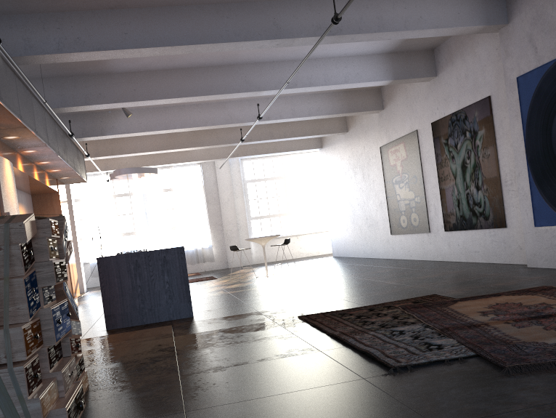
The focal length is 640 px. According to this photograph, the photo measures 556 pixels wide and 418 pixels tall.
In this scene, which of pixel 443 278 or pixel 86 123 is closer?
pixel 443 278

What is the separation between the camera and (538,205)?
881 centimetres

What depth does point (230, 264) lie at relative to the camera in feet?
73.4

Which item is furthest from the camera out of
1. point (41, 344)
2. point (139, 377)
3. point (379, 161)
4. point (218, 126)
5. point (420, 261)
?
point (379, 161)

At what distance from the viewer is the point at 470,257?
37.5ft

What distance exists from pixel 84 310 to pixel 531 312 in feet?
29.6

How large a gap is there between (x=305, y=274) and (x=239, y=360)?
9023 mm

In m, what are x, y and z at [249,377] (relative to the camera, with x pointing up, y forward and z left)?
(-1.17, 4.40, 0.20)

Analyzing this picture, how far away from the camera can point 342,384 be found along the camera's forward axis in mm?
3835

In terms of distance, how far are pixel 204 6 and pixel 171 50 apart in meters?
0.69

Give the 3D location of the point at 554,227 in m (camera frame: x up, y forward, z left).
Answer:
(-0.24, 8.53, -3.72)

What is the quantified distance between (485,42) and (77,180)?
29.8 ft

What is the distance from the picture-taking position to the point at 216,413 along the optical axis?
3.59 m

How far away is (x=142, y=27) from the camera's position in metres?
8.21

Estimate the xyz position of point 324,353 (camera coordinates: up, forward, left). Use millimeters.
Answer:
(-1115, 4897, -356)

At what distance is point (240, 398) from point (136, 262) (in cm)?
502

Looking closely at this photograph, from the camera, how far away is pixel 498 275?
8.64 meters

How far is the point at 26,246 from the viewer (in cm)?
375

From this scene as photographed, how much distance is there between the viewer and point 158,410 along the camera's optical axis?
3.84 metres

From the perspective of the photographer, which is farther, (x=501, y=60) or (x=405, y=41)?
(x=405, y=41)

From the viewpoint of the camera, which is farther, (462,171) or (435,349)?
(462,171)

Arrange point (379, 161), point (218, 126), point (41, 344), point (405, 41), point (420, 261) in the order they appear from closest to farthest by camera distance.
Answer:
1. point (41, 344)
2. point (405, 41)
3. point (420, 261)
4. point (218, 126)
5. point (379, 161)

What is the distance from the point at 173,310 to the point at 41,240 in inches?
187
